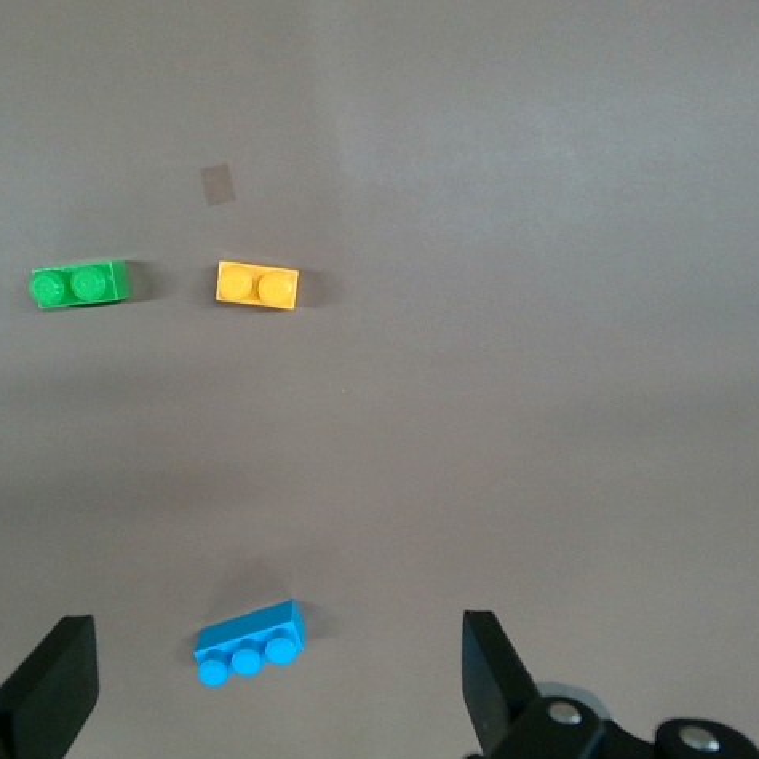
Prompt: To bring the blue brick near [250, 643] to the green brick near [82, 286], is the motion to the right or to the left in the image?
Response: left

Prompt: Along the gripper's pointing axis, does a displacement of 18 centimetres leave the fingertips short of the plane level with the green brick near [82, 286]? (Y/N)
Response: Y.

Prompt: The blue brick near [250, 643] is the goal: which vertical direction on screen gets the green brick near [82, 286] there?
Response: down

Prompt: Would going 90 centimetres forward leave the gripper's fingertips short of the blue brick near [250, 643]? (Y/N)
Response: N.

